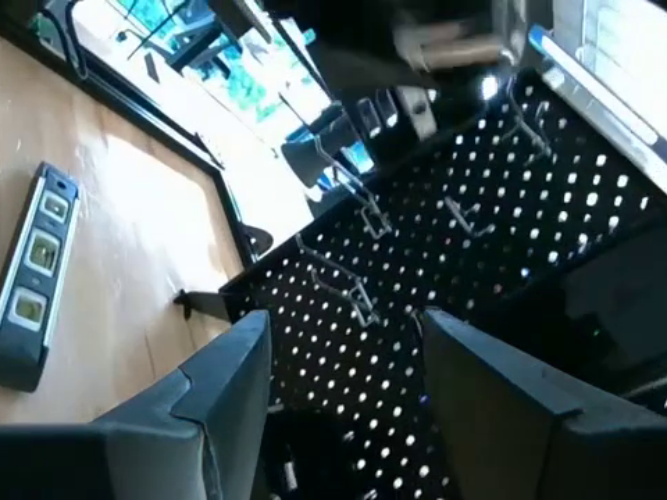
Query: I'd like to know the distance between the surface at (617, 175) and the dark level seen at (28, 278). Give it in millimeters.
Result: Measured in 3D, the distance from the surface at (617, 175) to the dark level seen at (28, 278) is 462 mm.
Query: I'd like to know the distance between the surface at (334, 364) and the surface at (72, 271). Give it in millimeters.
Result: Measured in 3D, the distance from the surface at (334, 364) to the surface at (72, 271) is 255 mm.
Query: I'd like to know the distance between the surface at (606, 104) and the surface at (649, 289). Give it in millimeters.
Result: Measured in 3D, the distance from the surface at (606, 104) to the surface at (649, 289) is 3535 mm.
Query: I'd like to know the distance between the surface at (466, 317) and the surface at (385, 388). Give it in millimeters.
Result: Measured in 3D, the distance from the surface at (466, 317) to the surface at (385, 388) is 97 mm.
Query: I want to know how far the dark level seen at (28, 278) is from the camera. Give it in millimeters.
Result: Looking through the camera, the dark level seen at (28, 278) is about 316 mm away.
Query: I need to know if the surface at (617, 175) is closer than 200 mm to the camera.
Result: No
Query: Find which of the surface at (385, 388) and the surface at (649, 289) lies farther from the camera.
Result: In terms of distance to the camera, between the surface at (385, 388) and the surface at (649, 289) the larger belongs to the surface at (385, 388).
Query: What is the depth value of the surface at (606, 104), in millimeters?
Result: The surface at (606, 104) is at a depth of 3231 mm.
